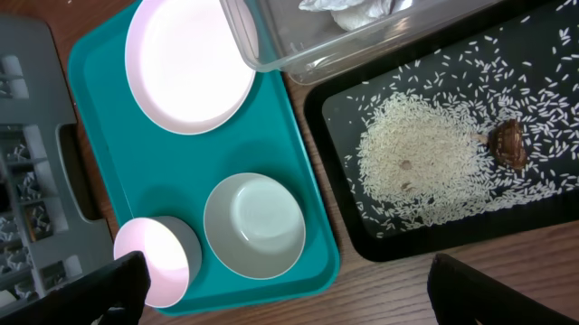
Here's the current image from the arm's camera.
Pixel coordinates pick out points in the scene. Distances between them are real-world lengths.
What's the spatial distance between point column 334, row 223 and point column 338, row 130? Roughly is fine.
107 mm.
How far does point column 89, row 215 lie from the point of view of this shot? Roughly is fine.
442 mm.
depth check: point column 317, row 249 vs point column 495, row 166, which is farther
Point column 317, row 249.
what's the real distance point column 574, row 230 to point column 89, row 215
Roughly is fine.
592 mm.
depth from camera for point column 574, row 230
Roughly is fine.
267 mm.
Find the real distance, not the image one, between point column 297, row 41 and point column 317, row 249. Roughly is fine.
239 mm.
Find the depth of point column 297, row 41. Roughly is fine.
323 mm.
